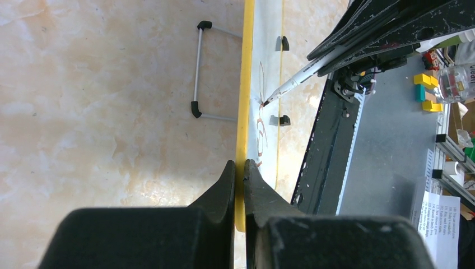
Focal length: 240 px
### Report the depth value at the marker.
Maybe 20 cm.

### Would you need to slide right to line up with the marker? Return a boolean.
true

